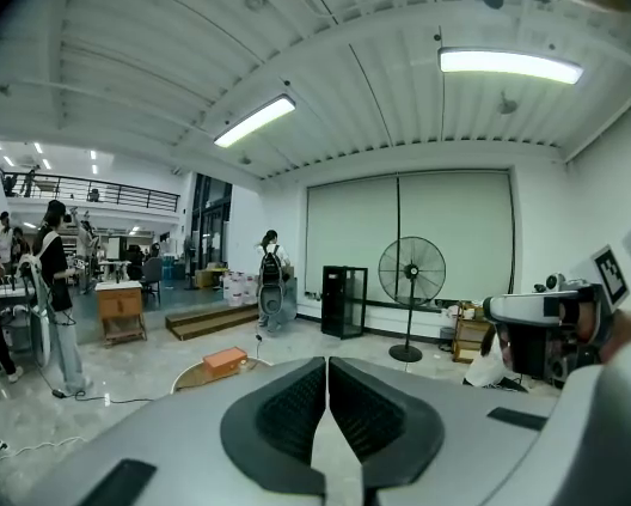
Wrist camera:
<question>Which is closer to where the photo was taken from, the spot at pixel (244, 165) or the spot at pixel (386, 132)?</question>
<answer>spot at pixel (386, 132)</answer>
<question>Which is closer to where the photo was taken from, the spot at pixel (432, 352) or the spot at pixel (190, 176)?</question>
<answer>spot at pixel (432, 352)</answer>
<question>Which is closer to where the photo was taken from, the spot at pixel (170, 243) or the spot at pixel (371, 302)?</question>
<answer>spot at pixel (371, 302)</answer>
